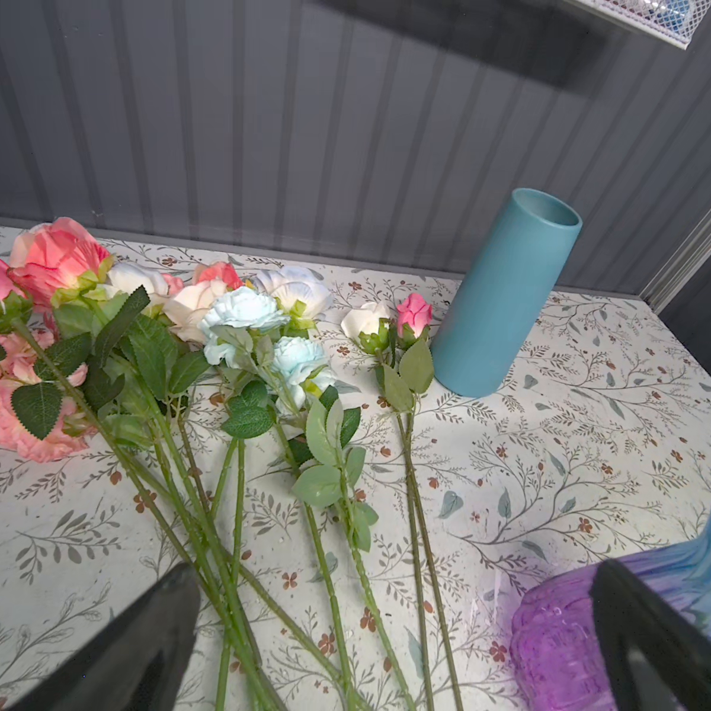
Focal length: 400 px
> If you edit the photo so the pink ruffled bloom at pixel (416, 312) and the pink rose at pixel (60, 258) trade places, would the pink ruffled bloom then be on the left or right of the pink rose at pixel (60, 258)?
left
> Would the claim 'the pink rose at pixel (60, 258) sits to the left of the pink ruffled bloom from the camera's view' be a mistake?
no
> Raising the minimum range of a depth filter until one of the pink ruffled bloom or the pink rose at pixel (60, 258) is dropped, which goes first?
the pink rose
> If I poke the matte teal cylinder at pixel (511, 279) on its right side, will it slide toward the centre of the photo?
yes
